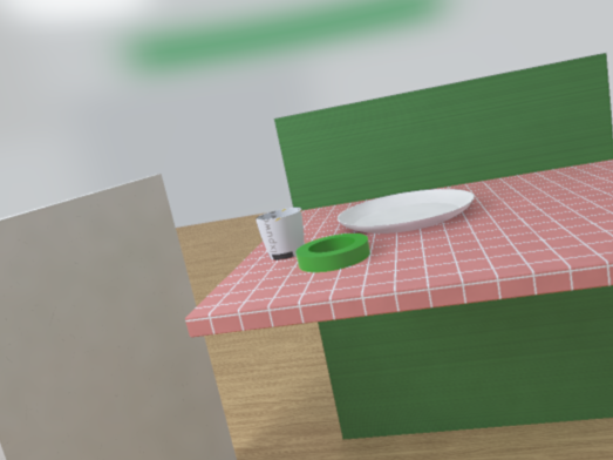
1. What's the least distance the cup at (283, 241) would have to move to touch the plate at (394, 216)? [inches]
Approx. 3.1 inches
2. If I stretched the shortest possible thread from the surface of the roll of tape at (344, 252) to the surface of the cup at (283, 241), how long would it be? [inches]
Approx. 0.9 inches
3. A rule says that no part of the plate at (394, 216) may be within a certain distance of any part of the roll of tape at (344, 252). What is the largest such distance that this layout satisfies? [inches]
Approx. 1.5 inches
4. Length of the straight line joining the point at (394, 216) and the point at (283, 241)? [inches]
Approx. 10.0 inches
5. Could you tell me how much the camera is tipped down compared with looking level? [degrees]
Approx. 13 degrees
